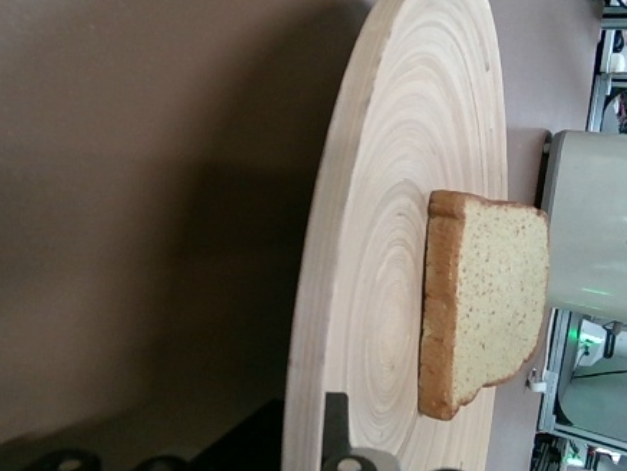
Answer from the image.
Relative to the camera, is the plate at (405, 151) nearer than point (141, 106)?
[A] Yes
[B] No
B
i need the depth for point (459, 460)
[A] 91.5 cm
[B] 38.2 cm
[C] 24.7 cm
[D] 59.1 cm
C
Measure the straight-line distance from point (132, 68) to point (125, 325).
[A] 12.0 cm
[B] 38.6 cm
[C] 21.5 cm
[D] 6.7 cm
D
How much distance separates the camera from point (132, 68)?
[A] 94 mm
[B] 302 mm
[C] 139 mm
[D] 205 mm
C
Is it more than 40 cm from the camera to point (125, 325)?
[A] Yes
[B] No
B
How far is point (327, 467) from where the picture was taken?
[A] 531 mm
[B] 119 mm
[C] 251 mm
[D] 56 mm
B
